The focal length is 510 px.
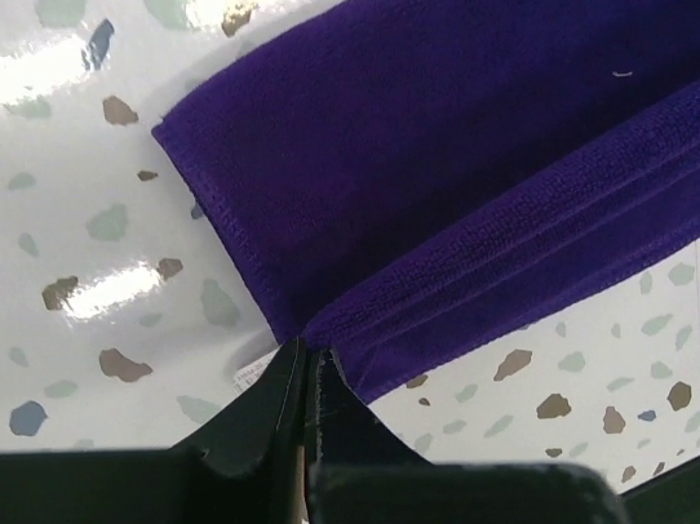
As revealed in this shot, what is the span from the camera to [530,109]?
18.5 centimetres

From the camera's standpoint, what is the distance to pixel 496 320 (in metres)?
0.205

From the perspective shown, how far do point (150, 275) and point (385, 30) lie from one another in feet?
0.387

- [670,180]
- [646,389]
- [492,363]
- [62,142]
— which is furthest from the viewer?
[646,389]

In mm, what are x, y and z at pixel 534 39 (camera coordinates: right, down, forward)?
(65, -79, 179)

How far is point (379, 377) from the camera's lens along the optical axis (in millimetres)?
201

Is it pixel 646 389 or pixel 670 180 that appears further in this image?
pixel 646 389

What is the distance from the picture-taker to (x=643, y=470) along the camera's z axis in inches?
11.12

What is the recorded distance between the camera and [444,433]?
0.238 m

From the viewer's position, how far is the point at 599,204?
0.190 meters

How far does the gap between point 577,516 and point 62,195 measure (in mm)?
176

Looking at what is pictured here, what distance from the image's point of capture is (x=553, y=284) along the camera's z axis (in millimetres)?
206

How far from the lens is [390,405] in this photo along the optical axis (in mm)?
224

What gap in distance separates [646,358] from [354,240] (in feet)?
0.567

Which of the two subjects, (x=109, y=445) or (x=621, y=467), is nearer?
(x=109, y=445)

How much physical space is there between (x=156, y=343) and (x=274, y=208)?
2.73 inches

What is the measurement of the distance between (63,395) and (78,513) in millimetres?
184

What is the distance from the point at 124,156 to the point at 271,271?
63 mm

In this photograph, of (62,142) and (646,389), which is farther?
(646,389)

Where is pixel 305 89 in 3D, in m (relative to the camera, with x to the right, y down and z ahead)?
(-0.015, -0.057, 0.168)

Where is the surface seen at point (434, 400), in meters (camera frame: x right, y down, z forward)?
(0.038, 0.063, 0.230)

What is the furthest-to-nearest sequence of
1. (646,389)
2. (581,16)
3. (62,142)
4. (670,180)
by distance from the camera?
1. (646,389)
2. (670,180)
3. (581,16)
4. (62,142)

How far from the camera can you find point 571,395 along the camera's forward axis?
0.821 feet
